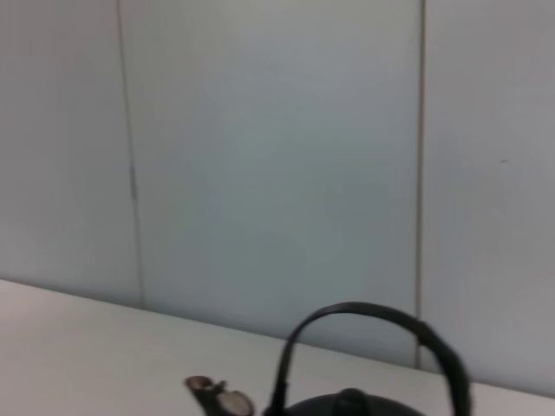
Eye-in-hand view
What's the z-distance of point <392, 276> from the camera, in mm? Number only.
548
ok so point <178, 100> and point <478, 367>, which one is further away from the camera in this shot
point <178, 100>
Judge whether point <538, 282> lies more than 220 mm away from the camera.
yes
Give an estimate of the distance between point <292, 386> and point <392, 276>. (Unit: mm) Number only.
151
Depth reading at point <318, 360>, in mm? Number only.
559
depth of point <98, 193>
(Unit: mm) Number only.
751
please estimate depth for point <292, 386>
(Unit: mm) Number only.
509
